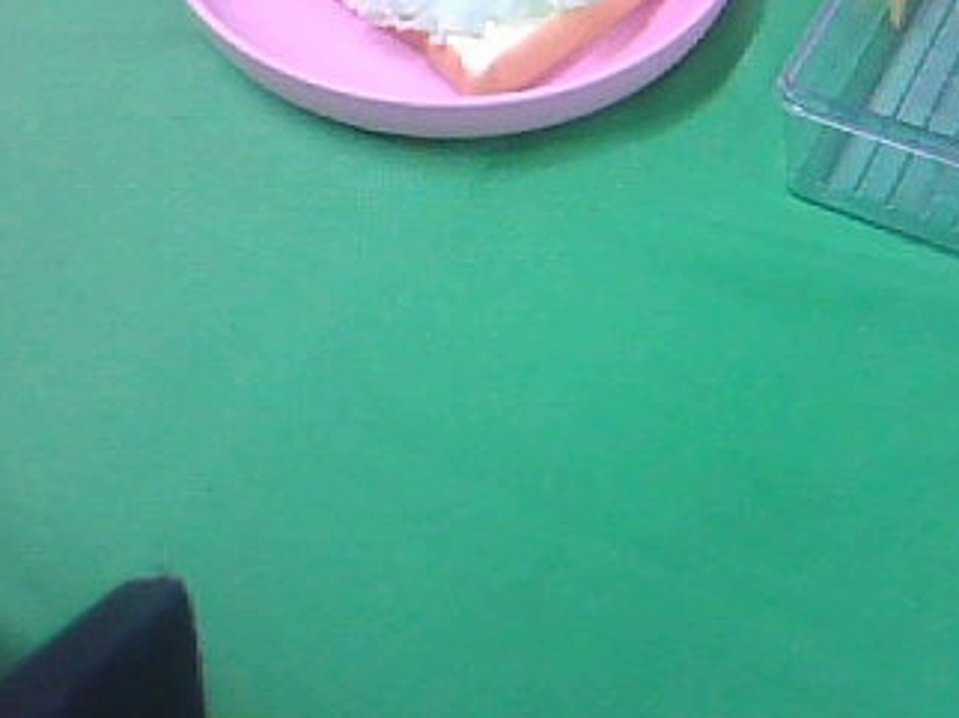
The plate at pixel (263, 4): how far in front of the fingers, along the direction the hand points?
about 418 mm
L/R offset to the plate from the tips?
left: 114 mm
